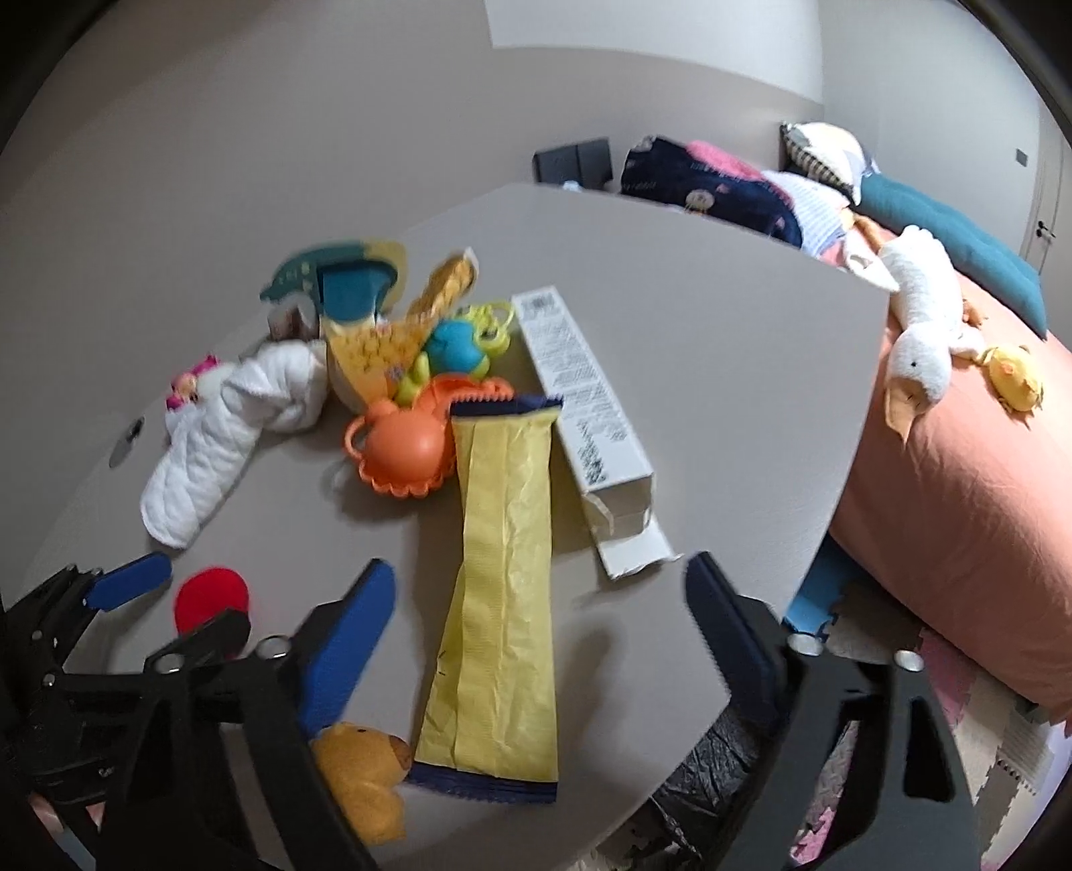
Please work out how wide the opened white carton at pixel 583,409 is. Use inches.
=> I'd estimate 1 in.
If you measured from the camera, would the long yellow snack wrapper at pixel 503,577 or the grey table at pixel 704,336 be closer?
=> It looks like the long yellow snack wrapper is nearer.
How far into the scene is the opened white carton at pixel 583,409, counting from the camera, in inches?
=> The camera is 6 in from the opened white carton at pixel 583,409.
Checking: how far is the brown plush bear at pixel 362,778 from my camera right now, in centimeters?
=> The camera is 9 cm from the brown plush bear at pixel 362,778.
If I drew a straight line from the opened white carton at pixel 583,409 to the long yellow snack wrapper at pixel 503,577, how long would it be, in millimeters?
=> Approximately 74 mm.
